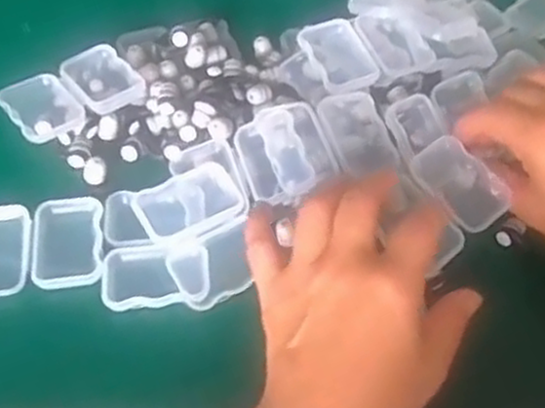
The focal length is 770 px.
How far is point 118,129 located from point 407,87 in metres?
0.185

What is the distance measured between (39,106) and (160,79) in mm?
76

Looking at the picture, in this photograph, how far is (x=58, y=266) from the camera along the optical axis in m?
0.428

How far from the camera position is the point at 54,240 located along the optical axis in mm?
437

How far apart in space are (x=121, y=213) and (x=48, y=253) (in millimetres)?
45

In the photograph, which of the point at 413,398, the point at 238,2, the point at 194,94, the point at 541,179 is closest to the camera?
the point at 413,398

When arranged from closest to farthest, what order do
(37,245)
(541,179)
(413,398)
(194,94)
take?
(413,398) → (541,179) → (37,245) → (194,94)

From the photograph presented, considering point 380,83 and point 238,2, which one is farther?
point 238,2

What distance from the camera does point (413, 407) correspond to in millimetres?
334

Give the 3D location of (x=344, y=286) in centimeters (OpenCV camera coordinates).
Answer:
(3.2, 3.7, 34.2)

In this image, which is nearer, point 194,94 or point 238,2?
point 194,94

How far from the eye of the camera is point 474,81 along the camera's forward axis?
473 millimetres

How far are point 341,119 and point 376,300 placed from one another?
0.162m

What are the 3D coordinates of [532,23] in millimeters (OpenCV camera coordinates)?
(198, -137, 570)

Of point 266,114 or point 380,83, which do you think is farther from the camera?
point 380,83

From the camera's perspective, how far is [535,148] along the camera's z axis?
39.2cm

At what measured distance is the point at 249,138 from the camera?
45.0 centimetres

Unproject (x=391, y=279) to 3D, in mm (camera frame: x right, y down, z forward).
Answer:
(53, 34, 340)

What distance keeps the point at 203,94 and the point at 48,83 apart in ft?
0.312

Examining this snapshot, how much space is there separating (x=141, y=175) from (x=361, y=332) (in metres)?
0.194

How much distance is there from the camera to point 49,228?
1.444 ft

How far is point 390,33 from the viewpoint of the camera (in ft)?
1.719

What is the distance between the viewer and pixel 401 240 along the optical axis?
14.09 inches
